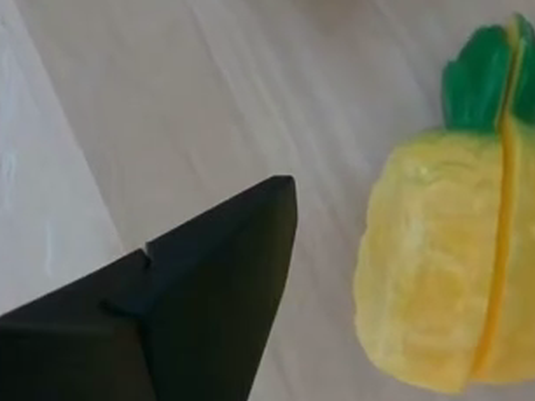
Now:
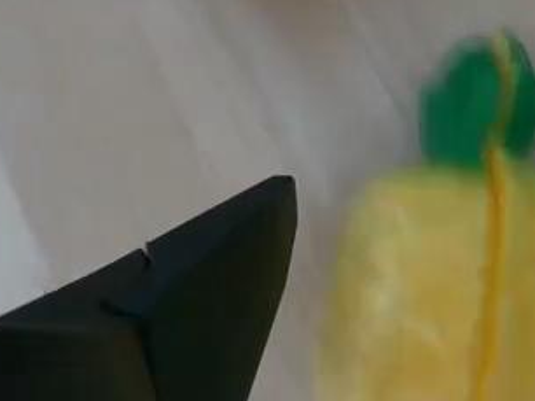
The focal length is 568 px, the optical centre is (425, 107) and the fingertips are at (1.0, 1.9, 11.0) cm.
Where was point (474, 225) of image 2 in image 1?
[489, 177]
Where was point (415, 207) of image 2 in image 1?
[437, 164]
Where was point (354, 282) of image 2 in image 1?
[386, 227]
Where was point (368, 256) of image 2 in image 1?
[397, 204]
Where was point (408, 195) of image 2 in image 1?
[430, 154]
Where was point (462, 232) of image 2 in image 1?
[478, 183]
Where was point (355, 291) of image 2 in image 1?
[388, 234]
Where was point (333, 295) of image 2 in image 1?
[369, 238]
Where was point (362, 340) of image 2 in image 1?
[395, 273]
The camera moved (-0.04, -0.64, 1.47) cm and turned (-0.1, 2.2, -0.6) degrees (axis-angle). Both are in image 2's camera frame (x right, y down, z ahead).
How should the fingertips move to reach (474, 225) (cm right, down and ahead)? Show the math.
In image 1: (489, 177)
Lens distortion: small
With the camera's turn undone = (489, 177) rotated by (0.1, -2.2, 0.6) degrees = (466, 176)
Disparity in y = 176 − 225 = -49 px
Pixels from centre = 176 − 107 = 69 px
Depth = (focal length × move down − pixels from centre × move ahead) ÷ disparity = (568 × (-0.64) − 69 × 1.47) ÷ (-49) = (-363.52 − 101.43) ÷ (-49) = -464.95 ÷ (-49) = 9.5 cm
Right of the camera = (x − centre x) × depth ÷ focal length = (474 − 425) × 9.5 ÷ 568 = 0.8 cm
Down from the camera = (y − centre y) × depth ÷ focal length = (225 − 107) × 9.5 ÷ 568 = 2.0 cm
Offset = (right, down, depth) − fingertips = (0.8, 2.0, 9.5) − (1.0, 1.9, 11.0) = (-0.2, 0.1, -1.5) cm
Would the fingertips close on that exact spot? yes
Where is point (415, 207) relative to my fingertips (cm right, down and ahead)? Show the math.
In image 1: (437, 164)
Lens distortion: small
With the camera's turn undone = (437, 164) rotated by (0.1, -2.2, 0.6) degrees = (415, 163)
Disparity in y = 163 − 207 = -44 px
Pixels from centre = 163 − 107 = 56 px
Depth = (focal length × move down − pixels from centre × move ahead) ÷ disparity = (568 × (-0.64) − 56 × 1.47) ÷ (-44) = (-363.52 − 82.32) ÷ (-44) = -445.84 ÷ (-44) = 10.1 cm
Right of the camera = (x − centre x) × depth ÷ focal length = (415 − 425) × 10.1 ÷ 568 = -0.2 cm
Down from the camera = (y − centre y) × depth ÷ focal length = (207 − 107) × 10.1 ÷ 568 = 1.8 cm
Offset = (right, down, depth) − fingertips = (-0.2, 1.8, 10.1) − (1.0, 1.9, 11.0) = (-1.2, -0.1, -0.9) cm
Would the fingertips close on that exact spot? yes
